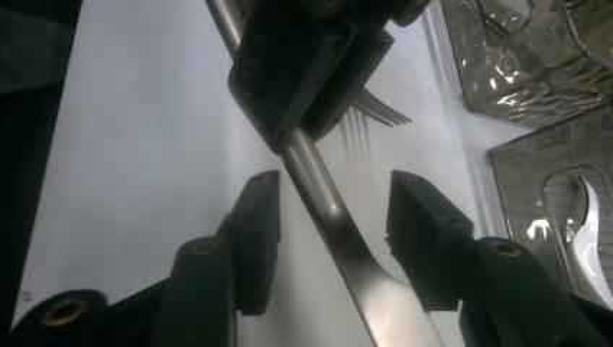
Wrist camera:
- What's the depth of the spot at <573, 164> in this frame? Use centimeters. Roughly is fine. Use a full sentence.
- From the viewpoint of this photo, the spot at <573, 164> is 19 cm away.
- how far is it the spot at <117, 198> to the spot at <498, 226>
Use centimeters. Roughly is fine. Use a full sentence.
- The spot at <117, 198> and the spot at <498, 226> are 23 cm apart.
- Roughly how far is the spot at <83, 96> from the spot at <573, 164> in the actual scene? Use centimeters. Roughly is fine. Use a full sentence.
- The direct distance between the spot at <83, 96> and the spot at <573, 164> works out to 26 cm.
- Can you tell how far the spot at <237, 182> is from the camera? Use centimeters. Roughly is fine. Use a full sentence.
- The spot at <237, 182> has a depth from the camera of 14 cm.
